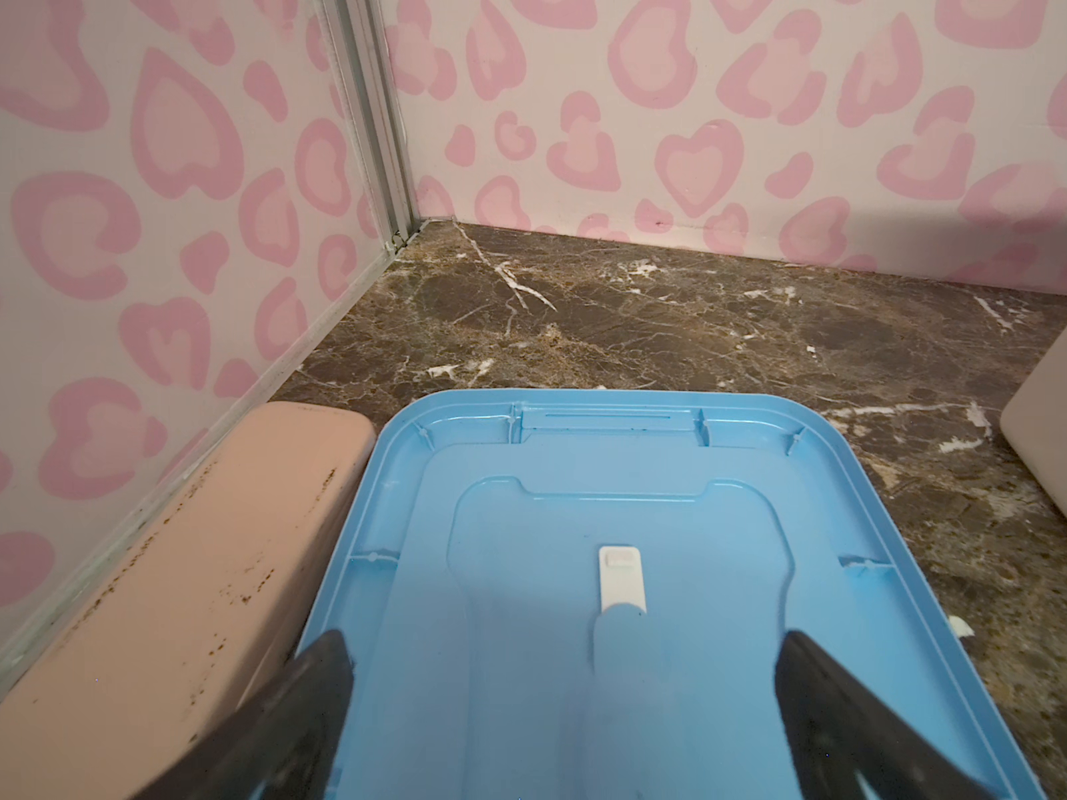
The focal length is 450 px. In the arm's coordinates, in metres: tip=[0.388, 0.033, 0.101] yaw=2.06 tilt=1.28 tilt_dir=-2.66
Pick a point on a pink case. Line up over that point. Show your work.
Pink case: pixel (177, 555)
Where the gripper would land: (551, 756)
Error right in the image ≈ -0.148 m
Error up in the image ≈ 0.057 m
Image right, in the arm's axes = (cos(yaw), sin(yaw)) = (cos(2.06), sin(2.06)) = (-0.470, 0.883)
Image up, in the arm's axes = (-sin(yaw), cos(yaw)) = (-0.883, -0.470)
Move = error right × image right + error up × image up = -0.148 × (-0.470, 0.883) + 0.057 × (-0.883, -0.470) = (0.019, -0.157) m
Goal = tip + move = (0.388, 0.033) + (0.019, -0.157) = (0.407, -0.124) m
Length of the move = √(0.019² + (-0.157)²) = 0.158 m
Lined up already (within 0.02 m)? 0.158 ≥ 0.02, so no
